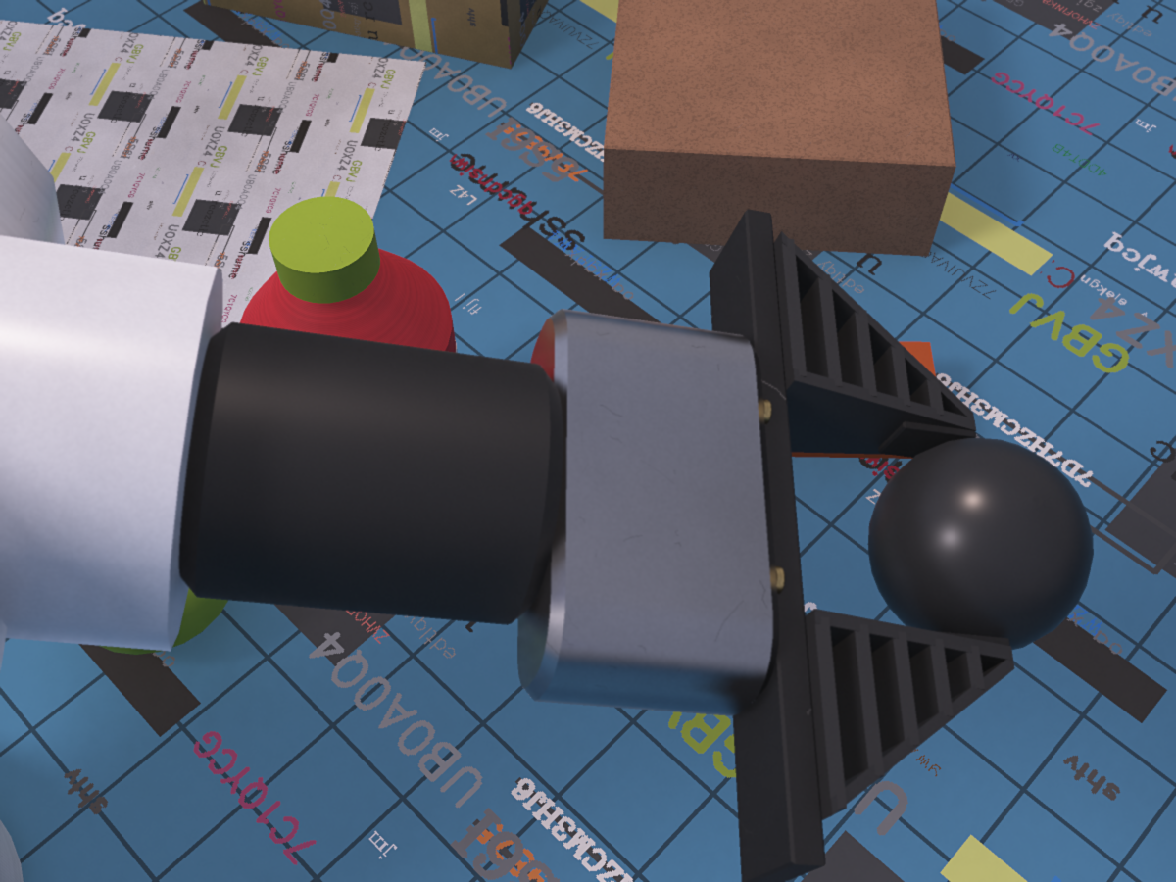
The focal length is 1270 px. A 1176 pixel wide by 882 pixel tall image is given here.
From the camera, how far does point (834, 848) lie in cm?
40.1

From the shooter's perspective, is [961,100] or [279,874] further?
[961,100]

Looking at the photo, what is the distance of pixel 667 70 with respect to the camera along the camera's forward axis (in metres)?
0.531

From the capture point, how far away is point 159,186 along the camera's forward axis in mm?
569

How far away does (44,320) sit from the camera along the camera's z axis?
0.190 metres

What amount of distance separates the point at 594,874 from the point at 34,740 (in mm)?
191

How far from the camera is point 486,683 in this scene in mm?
433

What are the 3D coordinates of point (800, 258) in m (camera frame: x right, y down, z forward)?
(0.043, -0.037, 0.258)

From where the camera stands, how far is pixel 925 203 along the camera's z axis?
1.695ft

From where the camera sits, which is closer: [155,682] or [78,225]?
[155,682]

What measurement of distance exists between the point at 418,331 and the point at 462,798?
0.151m

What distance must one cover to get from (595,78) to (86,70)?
0.804 ft

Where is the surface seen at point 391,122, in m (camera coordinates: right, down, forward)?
(-0.091, -0.148, 0.592)

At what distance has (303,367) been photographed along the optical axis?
208mm

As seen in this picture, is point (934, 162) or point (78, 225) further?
point (78, 225)

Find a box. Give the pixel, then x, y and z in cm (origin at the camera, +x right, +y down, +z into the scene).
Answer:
(778, 122), at (7.7, -12.8, 51.3)

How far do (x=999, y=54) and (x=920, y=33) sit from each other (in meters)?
0.094

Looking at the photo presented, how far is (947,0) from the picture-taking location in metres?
0.641
